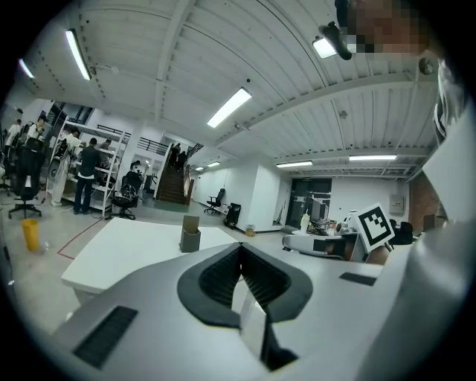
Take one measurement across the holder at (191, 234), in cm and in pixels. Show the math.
Physical size ≈ 8.4 cm
Edge pixels: (181, 233), (200, 236)
Apparent size = √((200 - 181)² + (236 - 233)²) = 19 px
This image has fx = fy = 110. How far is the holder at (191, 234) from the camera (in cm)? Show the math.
Depth = focal length · physical size / apparent size = 110 · 8.4 / 19 = 48.6 cm
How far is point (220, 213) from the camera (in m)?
4.265
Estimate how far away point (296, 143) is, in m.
2.661
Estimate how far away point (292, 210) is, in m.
4.638
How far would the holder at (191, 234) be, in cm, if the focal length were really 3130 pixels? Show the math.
Depth = focal length · physical size / apparent size = 3130 · 8.4 / 19 = 1383.8 cm
